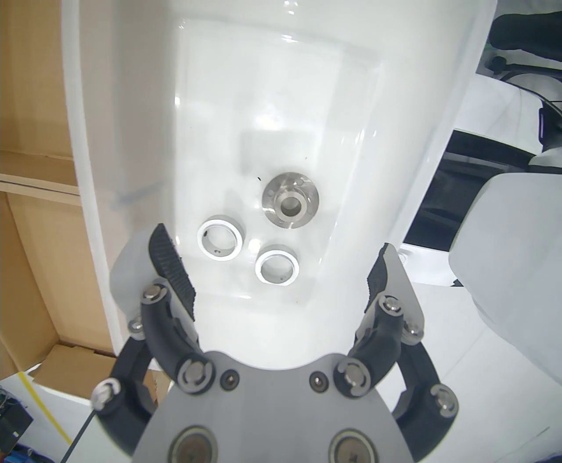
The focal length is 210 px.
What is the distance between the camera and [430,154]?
4.30 inches

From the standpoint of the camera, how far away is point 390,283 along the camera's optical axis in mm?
92

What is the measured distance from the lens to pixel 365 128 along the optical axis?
187mm

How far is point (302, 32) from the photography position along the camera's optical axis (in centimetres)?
16.1

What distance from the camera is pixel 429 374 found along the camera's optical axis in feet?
0.220

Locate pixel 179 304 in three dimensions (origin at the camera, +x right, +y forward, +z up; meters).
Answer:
(-0.036, 0.079, -0.027)

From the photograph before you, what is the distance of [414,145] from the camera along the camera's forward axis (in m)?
0.190

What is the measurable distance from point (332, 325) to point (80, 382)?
0.390 metres

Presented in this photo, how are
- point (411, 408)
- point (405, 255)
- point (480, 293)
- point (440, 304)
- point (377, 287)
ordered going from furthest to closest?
1. point (440, 304)
2. point (405, 255)
3. point (480, 293)
4. point (377, 287)
5. point (411, 408)

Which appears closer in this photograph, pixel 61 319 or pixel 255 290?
pixel 255 290

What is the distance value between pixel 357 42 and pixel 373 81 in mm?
34

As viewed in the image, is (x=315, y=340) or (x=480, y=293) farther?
(x=315, y=340)

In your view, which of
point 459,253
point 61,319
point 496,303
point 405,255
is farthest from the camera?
point 405,255

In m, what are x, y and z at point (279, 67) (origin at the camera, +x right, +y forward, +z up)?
(0.005, 0.171, 0.141)

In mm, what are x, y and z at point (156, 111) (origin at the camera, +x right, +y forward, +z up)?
(-100, 173, 105)

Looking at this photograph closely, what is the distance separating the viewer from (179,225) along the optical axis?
9.20 inches

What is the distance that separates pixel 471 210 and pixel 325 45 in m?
0.258

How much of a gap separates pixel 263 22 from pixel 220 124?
0.087 metres

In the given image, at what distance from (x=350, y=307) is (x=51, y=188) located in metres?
0.328

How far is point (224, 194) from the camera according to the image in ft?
0.713

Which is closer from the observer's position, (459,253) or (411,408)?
(411,408)

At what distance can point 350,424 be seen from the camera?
50mm

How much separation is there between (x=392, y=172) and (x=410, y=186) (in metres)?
0.094
